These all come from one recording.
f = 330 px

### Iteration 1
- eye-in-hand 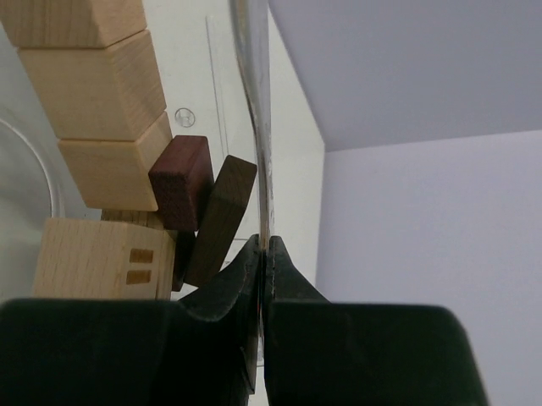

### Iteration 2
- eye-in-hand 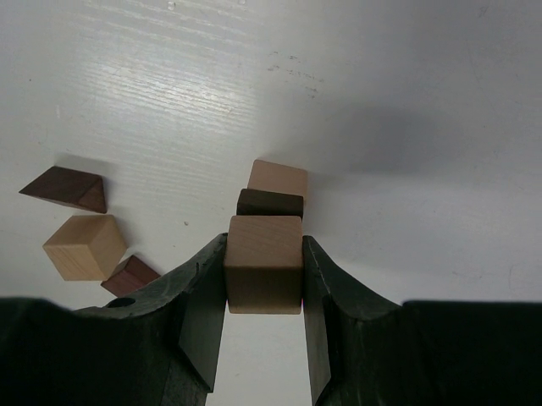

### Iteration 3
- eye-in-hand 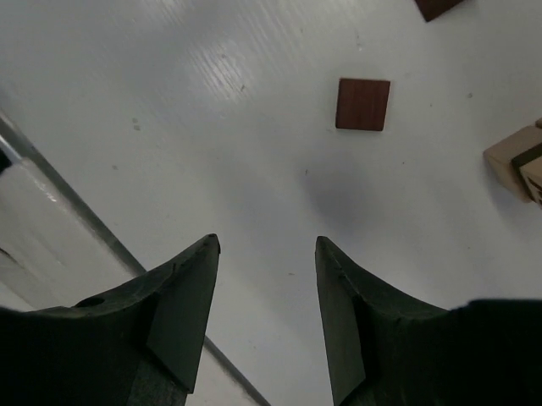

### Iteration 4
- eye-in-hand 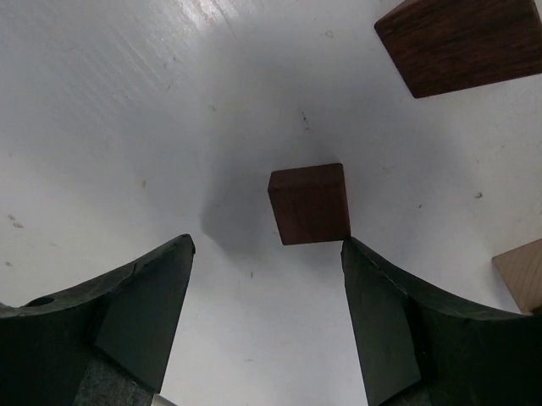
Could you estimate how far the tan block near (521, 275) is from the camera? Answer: 5.5 in
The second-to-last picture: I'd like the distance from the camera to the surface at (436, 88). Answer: 8.0 in
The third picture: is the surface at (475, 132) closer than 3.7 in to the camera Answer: no
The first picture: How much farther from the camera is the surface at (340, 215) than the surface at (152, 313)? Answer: 25.4 in
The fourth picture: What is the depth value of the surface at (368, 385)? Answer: 4.1 in
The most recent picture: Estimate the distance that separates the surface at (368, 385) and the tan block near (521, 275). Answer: 3.4 in
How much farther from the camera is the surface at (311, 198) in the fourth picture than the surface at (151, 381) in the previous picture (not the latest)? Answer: 2.1 in
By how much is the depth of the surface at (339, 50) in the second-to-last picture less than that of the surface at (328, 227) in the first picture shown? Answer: 18.6 in
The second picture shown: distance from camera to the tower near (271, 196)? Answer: 6.1 in
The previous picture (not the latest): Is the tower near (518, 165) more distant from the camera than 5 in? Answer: yes
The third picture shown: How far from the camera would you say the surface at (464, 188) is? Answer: 8.9 in
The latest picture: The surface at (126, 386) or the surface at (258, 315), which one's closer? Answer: the surface at (126, 386)
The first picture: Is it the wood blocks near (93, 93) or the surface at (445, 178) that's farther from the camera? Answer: the surface at (445, 178)
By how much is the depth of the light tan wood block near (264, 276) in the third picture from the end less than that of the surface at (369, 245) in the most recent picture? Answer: 1.3 in
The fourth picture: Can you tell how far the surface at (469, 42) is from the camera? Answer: 3.4 in
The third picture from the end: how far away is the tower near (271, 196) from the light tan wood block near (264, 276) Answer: 1.7 in
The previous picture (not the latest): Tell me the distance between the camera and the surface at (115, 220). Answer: 10.8 in
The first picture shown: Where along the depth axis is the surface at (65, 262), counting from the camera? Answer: 3.9 in
